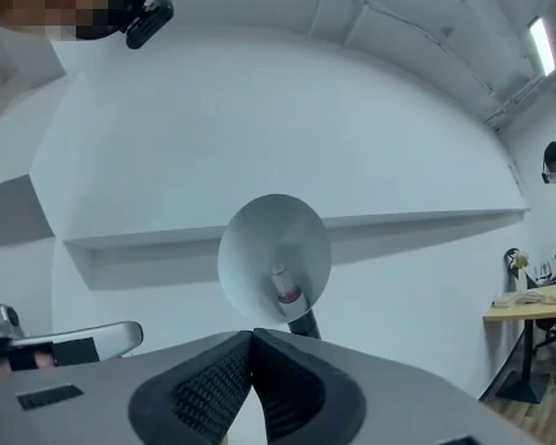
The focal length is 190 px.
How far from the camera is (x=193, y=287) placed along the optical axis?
1.980 ft

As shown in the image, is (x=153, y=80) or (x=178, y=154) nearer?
(x=178, y=154)

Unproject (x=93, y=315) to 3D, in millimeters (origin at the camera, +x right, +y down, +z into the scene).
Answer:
(-638, 324, 461)

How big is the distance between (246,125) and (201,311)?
2.296ft

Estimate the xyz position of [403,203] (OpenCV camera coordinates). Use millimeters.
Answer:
(551, -85, 792)

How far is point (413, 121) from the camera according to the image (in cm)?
114.2

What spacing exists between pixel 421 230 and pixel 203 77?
1.371 m

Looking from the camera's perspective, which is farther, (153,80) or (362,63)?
(362,63)

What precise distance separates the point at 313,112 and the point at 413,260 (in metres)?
0.873

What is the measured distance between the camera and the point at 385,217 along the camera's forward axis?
80.2 centimetres

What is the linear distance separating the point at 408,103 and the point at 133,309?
2.057 meters

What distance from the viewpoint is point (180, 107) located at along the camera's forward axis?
65.9cm

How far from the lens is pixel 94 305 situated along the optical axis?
47.6 centimetres

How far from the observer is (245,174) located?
0.623 meters

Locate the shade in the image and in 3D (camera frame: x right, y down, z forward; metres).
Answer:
(274, 247), at (-0.004, 0.034, 0.264)

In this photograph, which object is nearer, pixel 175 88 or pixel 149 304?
pixel 149 304

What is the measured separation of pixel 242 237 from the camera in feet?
0.853

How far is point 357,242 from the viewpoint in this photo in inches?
33.03
